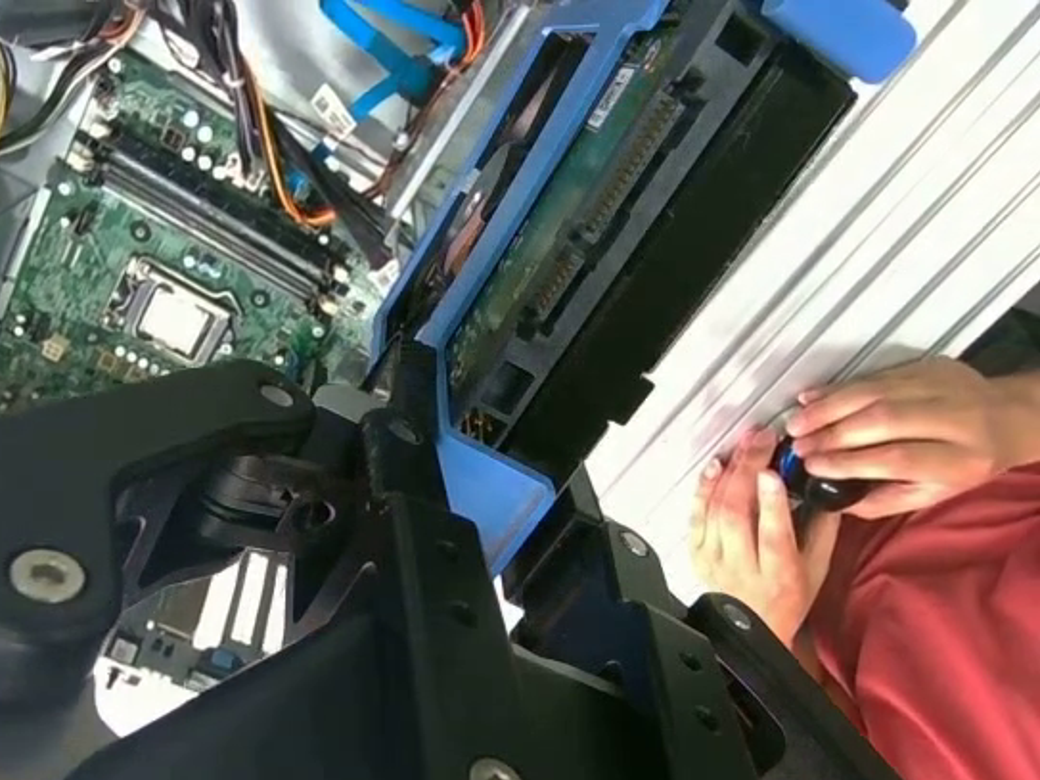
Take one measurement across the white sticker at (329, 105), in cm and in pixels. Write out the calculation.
Physical span ≈ 2.7 cm
Endpoints: (318, 88), (348, 134)
Span in the image = sqrt((348 - 318)^2 + (134 - 88)^2) = 55 px
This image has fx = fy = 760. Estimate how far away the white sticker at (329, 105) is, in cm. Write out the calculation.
Depth = focal length * physical span / span in the image = 760 * 2.7 / 55 = 37.3 cm
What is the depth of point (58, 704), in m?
0.07
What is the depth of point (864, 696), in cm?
71.6
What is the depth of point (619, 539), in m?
0.13
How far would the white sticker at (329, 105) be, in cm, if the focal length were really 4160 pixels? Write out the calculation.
Depth = focal length * physical span / span in the image = 4160 * 2.7 / 55 = 204.2 cm
